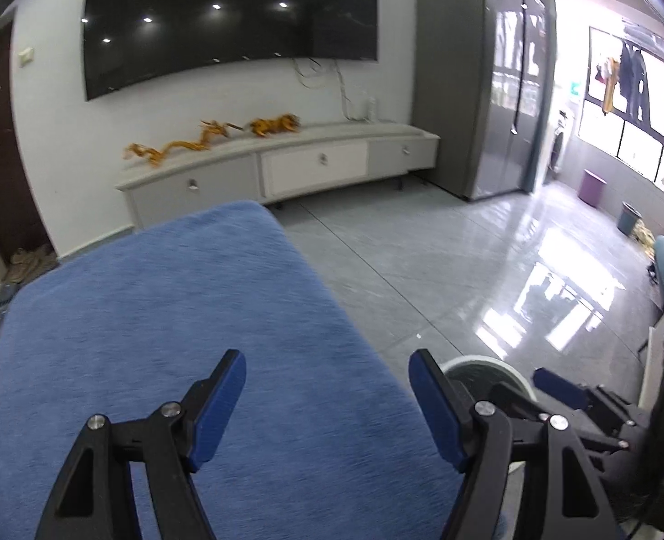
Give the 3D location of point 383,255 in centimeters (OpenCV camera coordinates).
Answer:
(22.0, -6.2, 118.3)

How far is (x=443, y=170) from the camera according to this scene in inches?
67.48

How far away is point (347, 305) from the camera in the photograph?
950 mm

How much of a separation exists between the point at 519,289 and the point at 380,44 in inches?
63.60

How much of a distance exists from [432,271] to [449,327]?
30.1 centimetres

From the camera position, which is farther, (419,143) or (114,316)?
(419,143)

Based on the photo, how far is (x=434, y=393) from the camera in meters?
0.084

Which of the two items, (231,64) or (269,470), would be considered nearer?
(269,470)

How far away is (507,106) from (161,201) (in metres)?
2.020

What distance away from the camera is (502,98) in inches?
48.74

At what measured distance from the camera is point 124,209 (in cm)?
113.5

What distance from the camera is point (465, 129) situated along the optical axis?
1428 millimetres

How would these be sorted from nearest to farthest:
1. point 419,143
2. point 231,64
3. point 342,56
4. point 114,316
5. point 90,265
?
point 114,316
point 90,265
point 231,64
point 342,56
point 419,143

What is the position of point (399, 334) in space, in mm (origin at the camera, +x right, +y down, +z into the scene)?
(218, 204, 859)

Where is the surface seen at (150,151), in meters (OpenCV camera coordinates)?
(-0.813, -0.542, 0.980)

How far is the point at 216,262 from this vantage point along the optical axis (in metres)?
0.356

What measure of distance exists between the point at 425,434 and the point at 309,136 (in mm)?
1318

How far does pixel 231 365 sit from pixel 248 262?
27.3 cm

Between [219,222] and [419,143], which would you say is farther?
[419,143]

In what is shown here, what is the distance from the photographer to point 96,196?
1.008 m

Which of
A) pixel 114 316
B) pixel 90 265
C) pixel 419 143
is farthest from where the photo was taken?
pixel 419 143

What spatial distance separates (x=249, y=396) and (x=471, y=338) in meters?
0.836

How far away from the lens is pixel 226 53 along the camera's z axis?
950 mm
